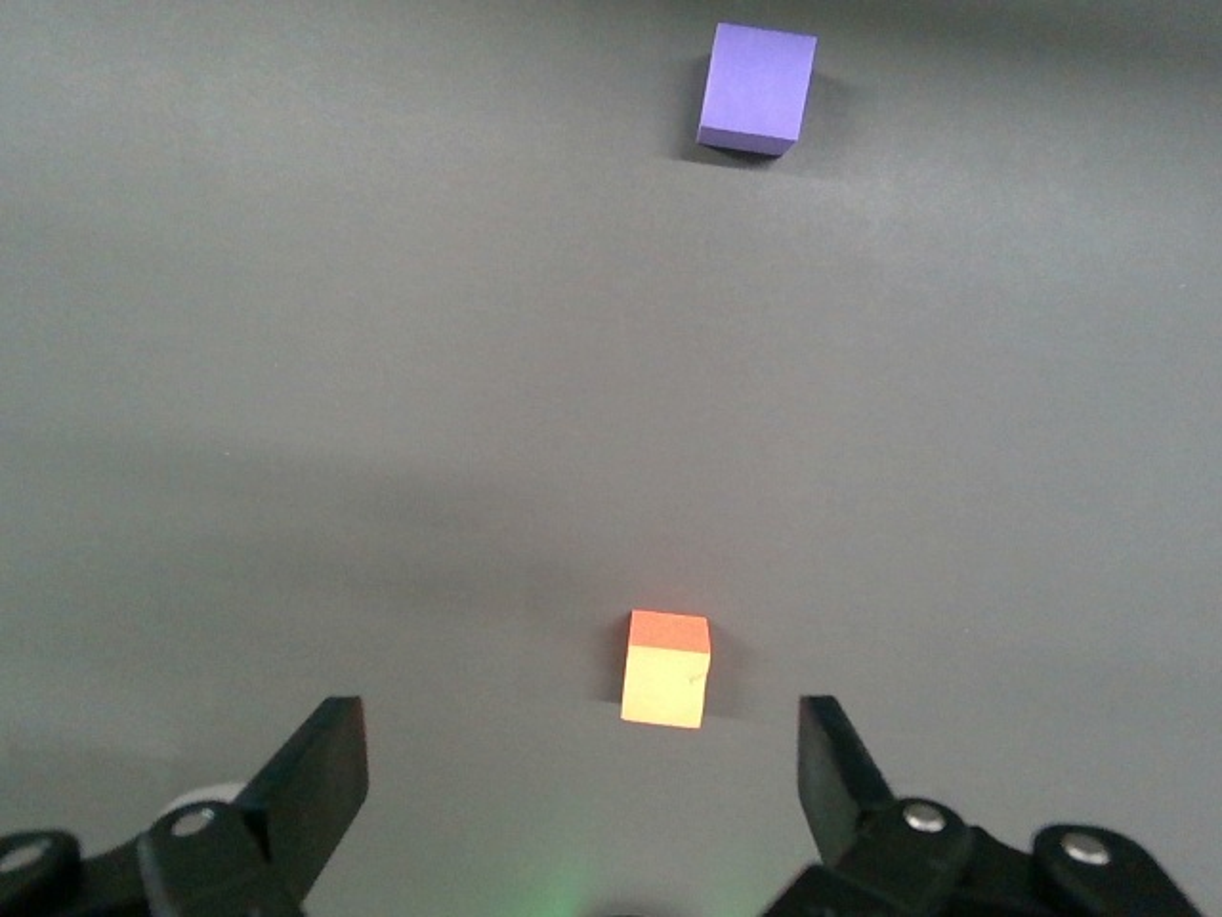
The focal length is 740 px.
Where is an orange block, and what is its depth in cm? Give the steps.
Location: (667, 669)
Endpoints: (660, 724), (673, 614)
Apparent size = sqrt((673 - 660)**2 + (724 - 614)**2) = 111 px
Actual size ~ 8.3 cm
Distance = focal length * actual size / apparent size = 740 * 8.3 / 111 = 55.3 cm
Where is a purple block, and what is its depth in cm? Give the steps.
Location: (757, 88)
Endpoints: (704, 82), (806, 99)
Apparent size = sqrt((806 - 704)**2 + (99 - 82)**2) = 103 px
Actual size ~ 6.3 cm
Distance = focal length * actual size / apparent size = 740 * 6.3 / 103 = 45.3 cm
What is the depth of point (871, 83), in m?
0.496
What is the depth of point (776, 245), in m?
0.524
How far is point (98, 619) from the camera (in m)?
0.624
